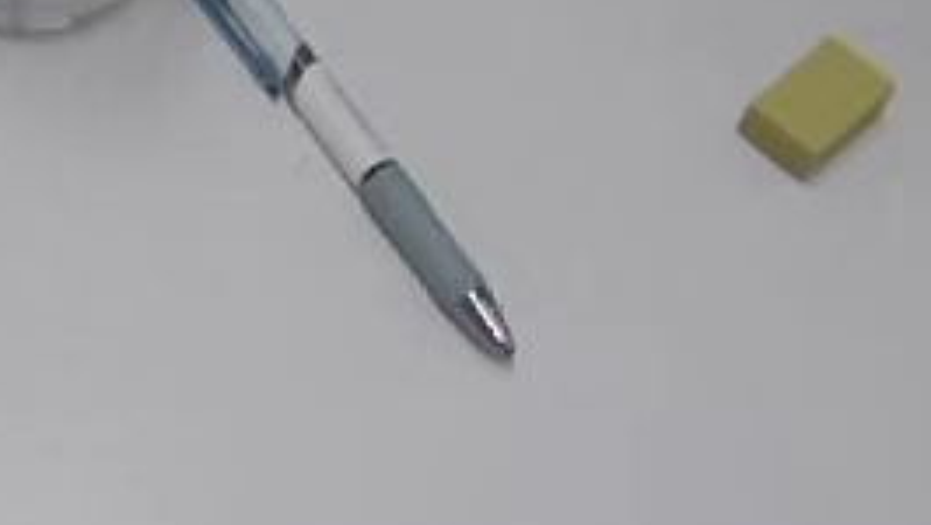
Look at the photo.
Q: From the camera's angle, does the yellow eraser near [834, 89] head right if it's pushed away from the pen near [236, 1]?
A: Yes.
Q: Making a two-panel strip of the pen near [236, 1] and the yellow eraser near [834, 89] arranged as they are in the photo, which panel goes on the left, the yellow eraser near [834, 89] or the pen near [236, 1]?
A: The pen.
